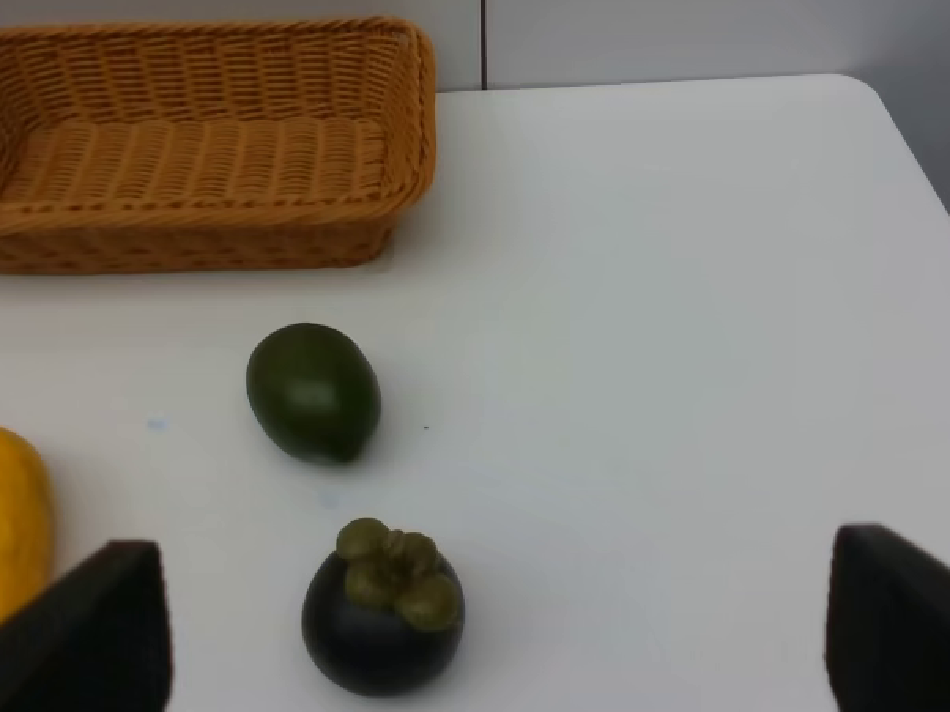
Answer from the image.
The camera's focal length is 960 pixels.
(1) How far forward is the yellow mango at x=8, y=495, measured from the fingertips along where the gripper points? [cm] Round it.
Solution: 24
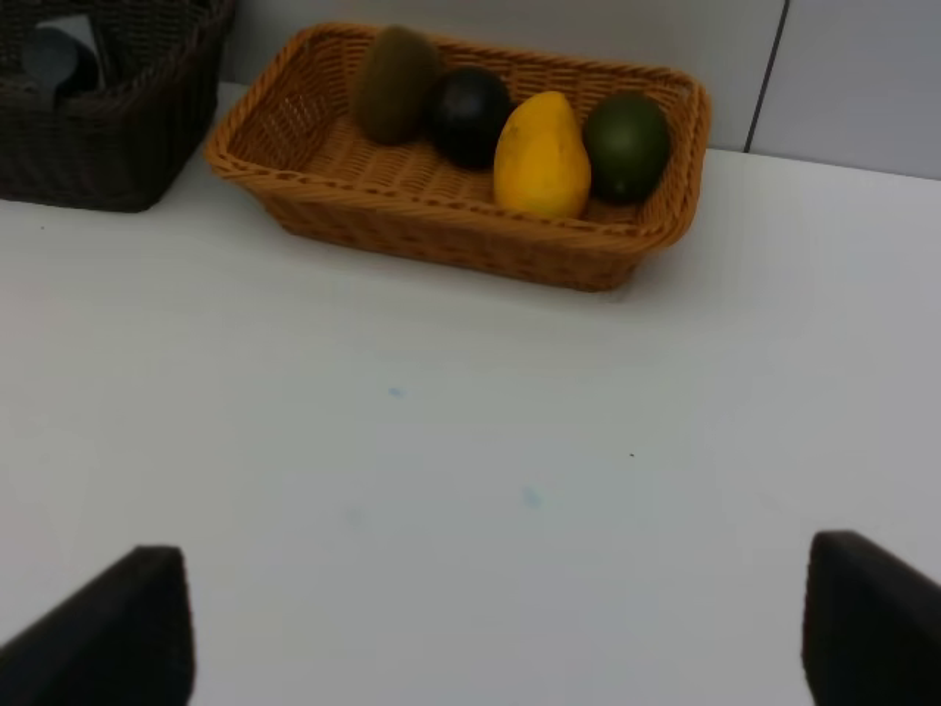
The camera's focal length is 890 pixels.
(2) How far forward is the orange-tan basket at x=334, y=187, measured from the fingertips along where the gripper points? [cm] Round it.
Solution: 44
